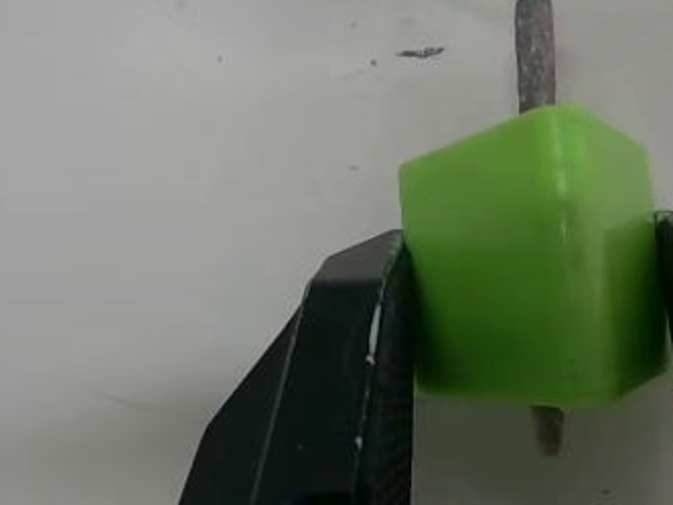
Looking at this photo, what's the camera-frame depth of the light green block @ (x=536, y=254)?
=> It's roughly 7.9 centimetres from the lens.
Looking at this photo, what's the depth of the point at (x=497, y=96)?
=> It's roughly 10.7 centimetres from the lens.
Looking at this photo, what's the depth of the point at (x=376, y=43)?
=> It's roughly 11.3 centimetres from the lens.
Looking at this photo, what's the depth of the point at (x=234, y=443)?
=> It's roughly 6.8 centimetres from the lens.
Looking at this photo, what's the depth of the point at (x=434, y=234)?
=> It's roughly 9.0 centimetres from the lens.
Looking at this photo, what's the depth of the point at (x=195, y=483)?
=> It's roughly 6.6 centimetres from the lens.
